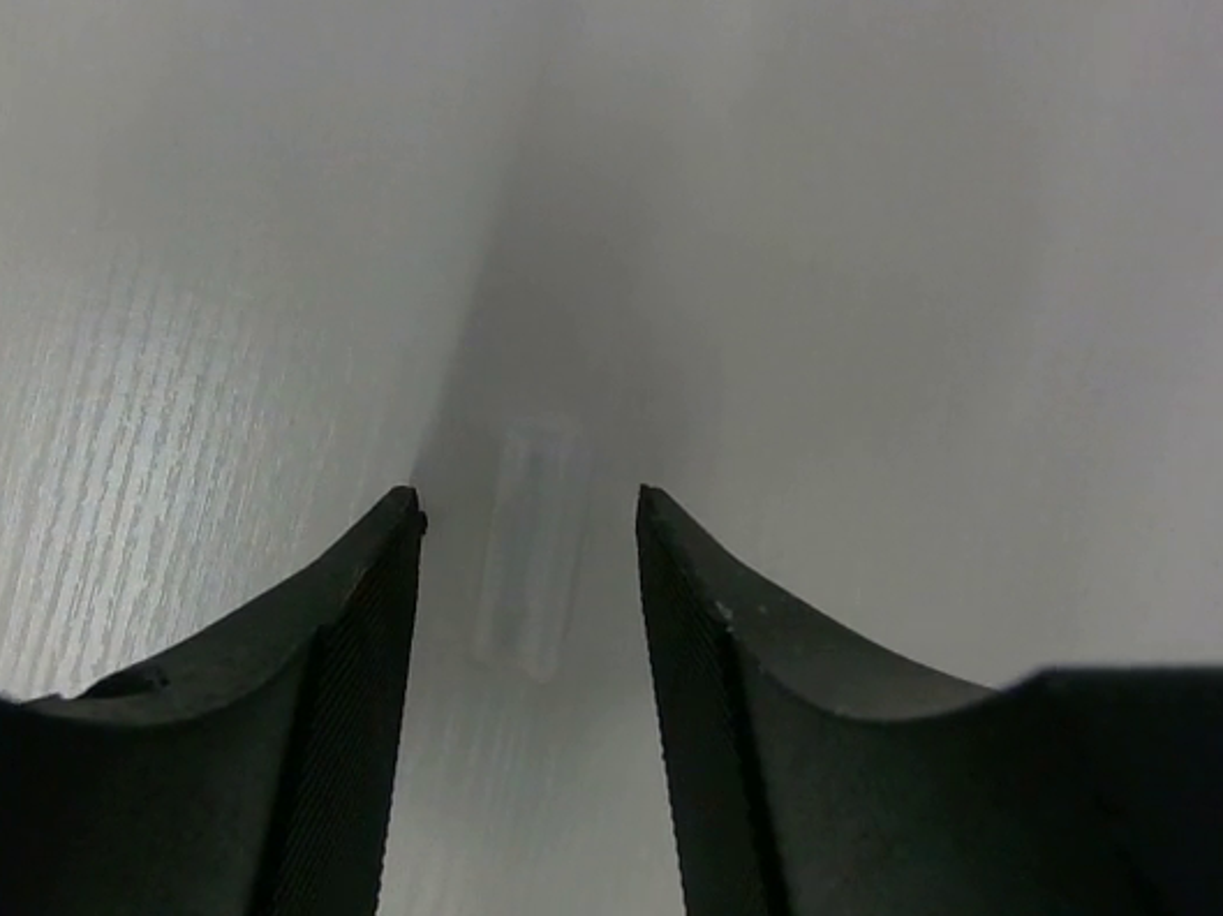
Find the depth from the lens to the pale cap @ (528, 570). approx. 15.7cm
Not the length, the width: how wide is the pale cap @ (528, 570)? approx. 1.5cm
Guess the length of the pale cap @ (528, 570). approx. 4.4cm
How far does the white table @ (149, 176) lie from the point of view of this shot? approx. 14.6cm
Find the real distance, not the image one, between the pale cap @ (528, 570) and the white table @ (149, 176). approx. 9.1cm
